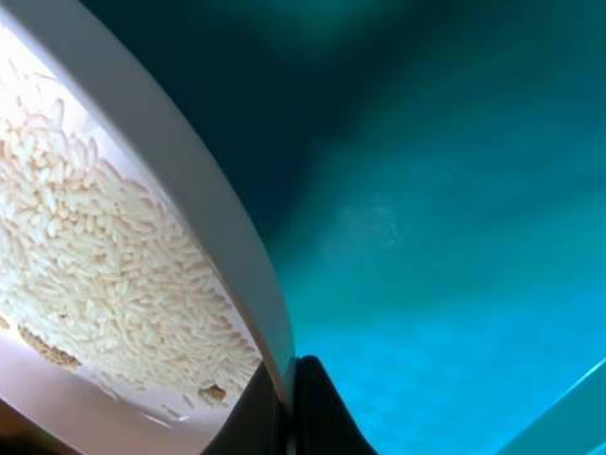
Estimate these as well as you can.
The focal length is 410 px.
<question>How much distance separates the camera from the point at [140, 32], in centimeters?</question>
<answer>11.8</answer>
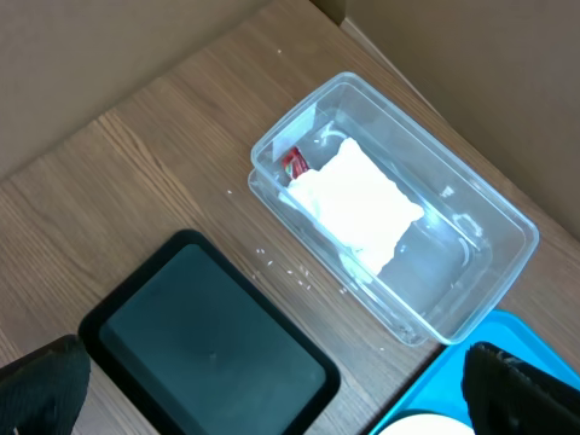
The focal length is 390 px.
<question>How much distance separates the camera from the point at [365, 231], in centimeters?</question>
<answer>53.1</answer>
